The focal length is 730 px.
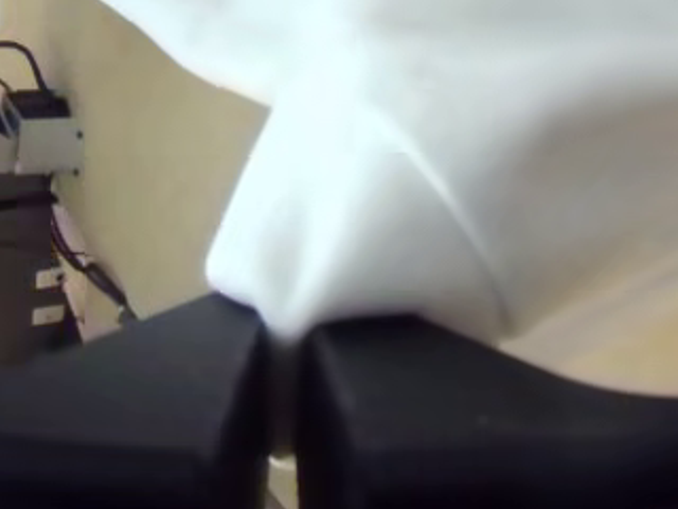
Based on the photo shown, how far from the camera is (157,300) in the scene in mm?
574

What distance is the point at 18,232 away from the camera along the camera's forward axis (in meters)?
1.518

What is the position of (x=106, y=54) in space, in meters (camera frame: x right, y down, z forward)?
(-0.194, -0.164, 0.571)

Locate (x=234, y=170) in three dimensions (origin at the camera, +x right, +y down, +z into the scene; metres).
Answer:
(-0.067, -0.053, 0.458)

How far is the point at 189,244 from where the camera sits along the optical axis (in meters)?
0.519

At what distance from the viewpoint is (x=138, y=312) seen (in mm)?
604

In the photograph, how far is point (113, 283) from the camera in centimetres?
63.3

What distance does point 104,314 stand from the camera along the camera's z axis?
660mm

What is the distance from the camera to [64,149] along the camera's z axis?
2.091 ft

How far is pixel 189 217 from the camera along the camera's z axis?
0.509 meters

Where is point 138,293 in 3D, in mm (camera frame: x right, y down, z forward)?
(-166, 36, 597)

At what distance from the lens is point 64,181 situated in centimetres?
68.9
